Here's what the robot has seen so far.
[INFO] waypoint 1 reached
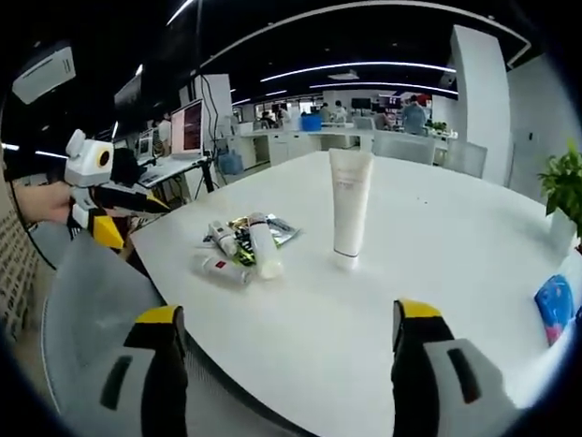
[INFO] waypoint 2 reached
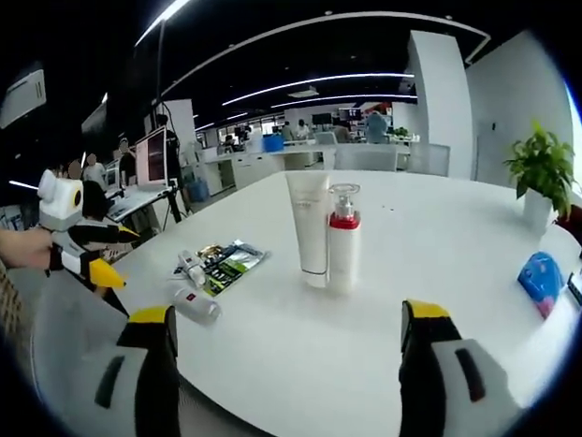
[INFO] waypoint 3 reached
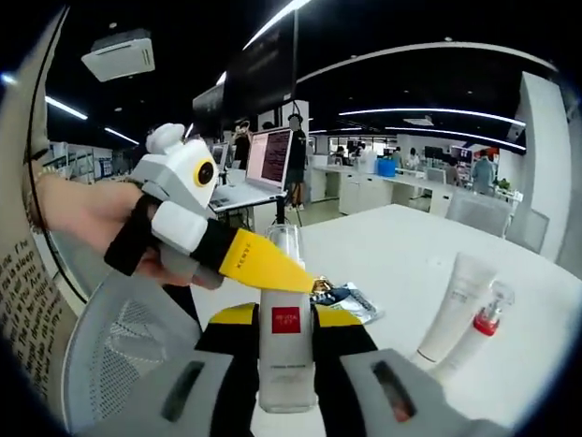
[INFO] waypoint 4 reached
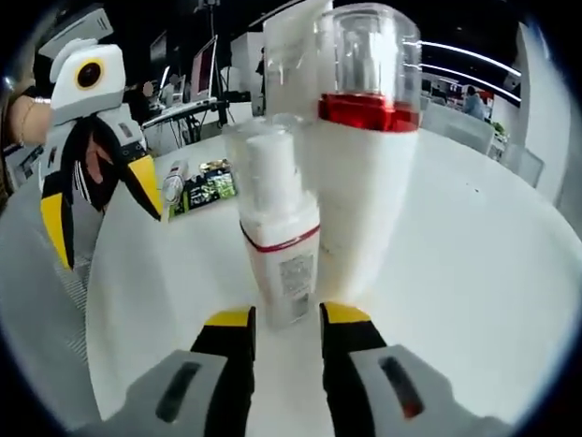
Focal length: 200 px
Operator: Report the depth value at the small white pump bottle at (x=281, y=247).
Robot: 7.0 cm.
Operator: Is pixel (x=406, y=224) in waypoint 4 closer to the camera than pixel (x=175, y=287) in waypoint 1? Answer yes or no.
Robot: Yes.
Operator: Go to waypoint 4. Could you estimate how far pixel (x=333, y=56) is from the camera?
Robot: 6.4 cm.
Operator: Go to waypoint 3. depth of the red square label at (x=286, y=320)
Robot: 9.3 cm.
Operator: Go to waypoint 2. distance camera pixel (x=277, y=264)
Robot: 38.0 cm.
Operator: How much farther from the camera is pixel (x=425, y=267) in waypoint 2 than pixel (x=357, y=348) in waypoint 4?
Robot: 23.2 cm.
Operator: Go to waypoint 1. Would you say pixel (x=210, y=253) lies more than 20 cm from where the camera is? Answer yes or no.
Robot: Yes.
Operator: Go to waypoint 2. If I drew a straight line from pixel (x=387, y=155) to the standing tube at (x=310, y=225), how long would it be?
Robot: 105.3 cm.
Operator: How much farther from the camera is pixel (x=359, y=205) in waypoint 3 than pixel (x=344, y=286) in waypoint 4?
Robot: 273.5 cm.
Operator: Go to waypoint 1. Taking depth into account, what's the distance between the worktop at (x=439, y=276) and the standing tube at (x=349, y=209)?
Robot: 20.4 cm.
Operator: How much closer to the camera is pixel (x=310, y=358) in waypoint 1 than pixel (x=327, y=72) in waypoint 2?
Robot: 354.2 cm.
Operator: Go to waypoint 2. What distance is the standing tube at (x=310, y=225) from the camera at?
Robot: 26.5 cm.
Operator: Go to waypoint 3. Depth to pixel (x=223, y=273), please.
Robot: 9.5 cm.
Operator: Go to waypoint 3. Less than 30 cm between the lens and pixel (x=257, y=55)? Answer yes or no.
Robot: No.
